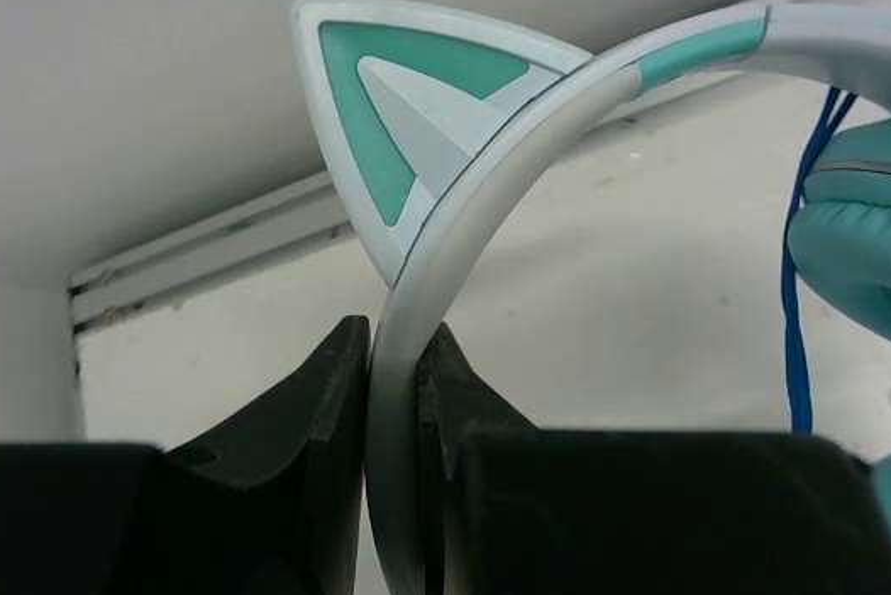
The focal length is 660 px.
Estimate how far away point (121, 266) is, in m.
0.50
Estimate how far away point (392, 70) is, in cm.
11.7
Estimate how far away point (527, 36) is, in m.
0.12
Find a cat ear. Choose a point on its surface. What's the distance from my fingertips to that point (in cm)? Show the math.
Where the fingertips would meet: pixel (391, 334), depth ≈ 14.9 cm
Cat ear: pixel (410, 83), depth ≈ 11.7 cm
Forward = object depth - fingertip depth = 11.7 - 14.9 = -3.2 cm
Right of the fingertips ≈ 0.5 cm
Down from the fingertips ≈ -4.8 cm
Total distance = √(forward² + right² + down²) = √((-3.2)² + 0.5² + (-4.8)²) = 5.8 cm
